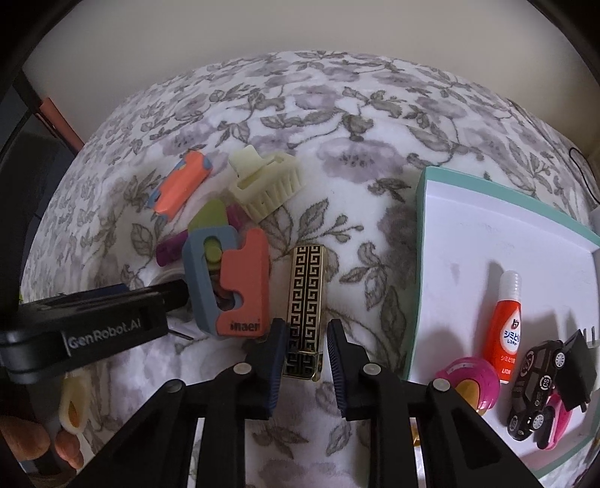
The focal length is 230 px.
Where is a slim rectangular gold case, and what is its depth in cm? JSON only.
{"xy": [306, 293], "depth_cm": 13.1}
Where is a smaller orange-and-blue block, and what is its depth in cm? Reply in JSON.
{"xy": [182, 186], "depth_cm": 17.8}
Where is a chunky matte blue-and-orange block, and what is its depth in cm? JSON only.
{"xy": [229, 285], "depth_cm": 12.9}
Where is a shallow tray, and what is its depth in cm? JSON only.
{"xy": [422, 240], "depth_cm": 11.8}
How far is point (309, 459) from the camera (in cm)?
11.1
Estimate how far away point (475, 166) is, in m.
0.161
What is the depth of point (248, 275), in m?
0.136
